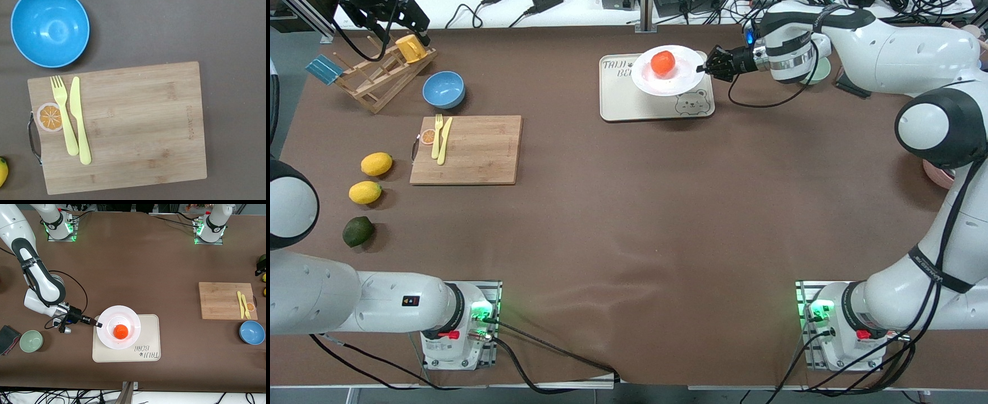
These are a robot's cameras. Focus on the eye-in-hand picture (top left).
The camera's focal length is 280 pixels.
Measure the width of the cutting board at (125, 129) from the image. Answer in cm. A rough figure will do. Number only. 32
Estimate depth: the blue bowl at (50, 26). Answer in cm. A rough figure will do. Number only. 52
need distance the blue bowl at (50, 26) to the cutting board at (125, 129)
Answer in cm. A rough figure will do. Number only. 24
